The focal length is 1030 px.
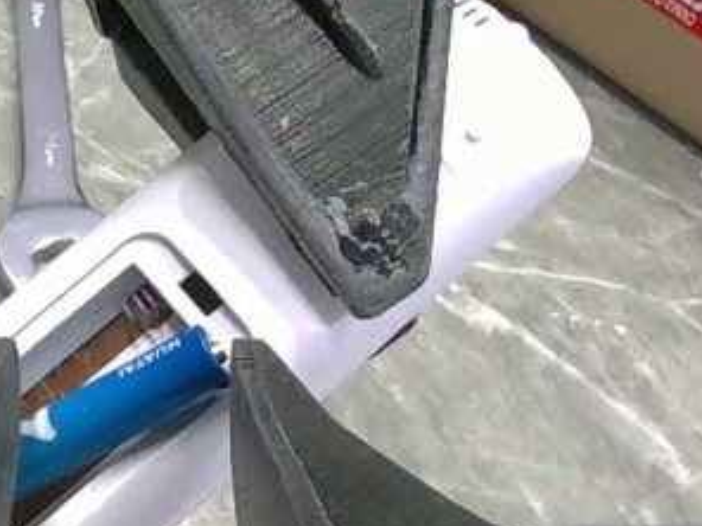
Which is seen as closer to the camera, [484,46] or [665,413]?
[484,46]

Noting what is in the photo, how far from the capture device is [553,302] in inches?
17.31

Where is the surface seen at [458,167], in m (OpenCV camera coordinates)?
(0.016, -0.015, 0.163)

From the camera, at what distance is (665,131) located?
0.551 metres

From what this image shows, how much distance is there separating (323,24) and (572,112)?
0.044m

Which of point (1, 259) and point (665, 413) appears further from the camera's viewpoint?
point (665, 413)

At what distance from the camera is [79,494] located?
5.77 inches

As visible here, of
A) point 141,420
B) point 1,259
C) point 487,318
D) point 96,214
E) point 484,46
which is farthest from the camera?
point 487,318

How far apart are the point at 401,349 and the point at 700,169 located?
0.226 metres

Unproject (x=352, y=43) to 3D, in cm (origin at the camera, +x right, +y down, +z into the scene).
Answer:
(0.0, -3.3, 15.5)

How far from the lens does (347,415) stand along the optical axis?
363 mm

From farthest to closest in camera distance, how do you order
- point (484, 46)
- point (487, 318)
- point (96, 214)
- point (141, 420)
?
point (487, 318)
point (96, 214)
point (484, 46)
point (141, 420)

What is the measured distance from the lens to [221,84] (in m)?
0.150

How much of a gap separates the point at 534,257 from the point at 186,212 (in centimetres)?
31.4

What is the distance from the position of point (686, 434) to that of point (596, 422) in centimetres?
3.8

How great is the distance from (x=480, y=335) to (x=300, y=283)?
0.263m

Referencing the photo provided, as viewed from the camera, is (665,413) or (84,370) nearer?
(84,370)

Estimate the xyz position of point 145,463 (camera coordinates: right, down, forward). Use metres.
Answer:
(-0.030, 0.029, 0.149)

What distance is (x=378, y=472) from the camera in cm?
9.6

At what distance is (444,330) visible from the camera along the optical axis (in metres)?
0.407

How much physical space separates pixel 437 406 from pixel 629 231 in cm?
15.7

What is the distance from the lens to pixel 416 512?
0.086 meters

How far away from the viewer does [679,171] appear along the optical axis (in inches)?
21.01
